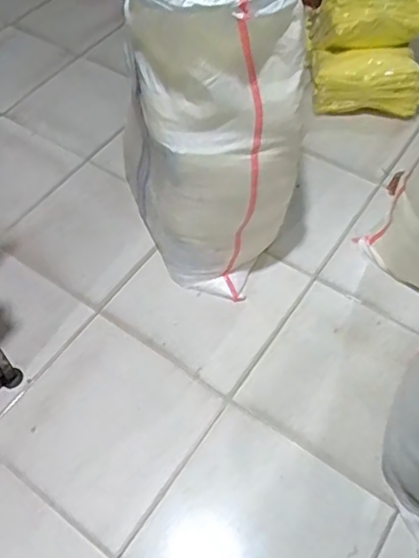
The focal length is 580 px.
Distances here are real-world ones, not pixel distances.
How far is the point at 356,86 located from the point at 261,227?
0.682 meters

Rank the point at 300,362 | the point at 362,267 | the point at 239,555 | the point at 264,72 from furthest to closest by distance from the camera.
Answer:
the point at 362,267
the point at 300,362
the point at 239,555
the point at 264,72

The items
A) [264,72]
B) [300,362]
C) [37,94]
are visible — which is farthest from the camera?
[37,94]

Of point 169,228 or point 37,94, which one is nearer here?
point 169,228

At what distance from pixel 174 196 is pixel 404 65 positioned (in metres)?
0.987

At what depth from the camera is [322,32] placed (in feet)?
6.464

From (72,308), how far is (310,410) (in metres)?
0.645

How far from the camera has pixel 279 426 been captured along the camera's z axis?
1.318 metres

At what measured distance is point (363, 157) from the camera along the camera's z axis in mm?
1789

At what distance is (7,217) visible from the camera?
5.525 ft

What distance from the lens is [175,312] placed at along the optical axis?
148.5cm

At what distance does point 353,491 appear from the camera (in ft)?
4.080

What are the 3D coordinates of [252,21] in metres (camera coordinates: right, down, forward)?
(0.076, -0.448, 0.984)

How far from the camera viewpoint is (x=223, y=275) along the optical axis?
4.972 ft

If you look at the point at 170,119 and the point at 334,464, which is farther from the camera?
the point at 334,464

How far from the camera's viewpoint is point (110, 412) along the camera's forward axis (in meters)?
1.341

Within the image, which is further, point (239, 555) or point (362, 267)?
point (362, 267)

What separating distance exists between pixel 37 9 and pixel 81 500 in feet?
6.631

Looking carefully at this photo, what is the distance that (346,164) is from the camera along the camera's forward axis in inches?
69.78

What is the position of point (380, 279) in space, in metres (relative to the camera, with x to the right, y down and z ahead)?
(0.449, 0.000, 1.550)

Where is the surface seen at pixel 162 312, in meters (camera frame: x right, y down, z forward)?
(-0.122, 0.084, 1.487)

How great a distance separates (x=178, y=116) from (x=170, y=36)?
6.68 inches

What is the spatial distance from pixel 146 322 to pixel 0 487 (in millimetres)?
494
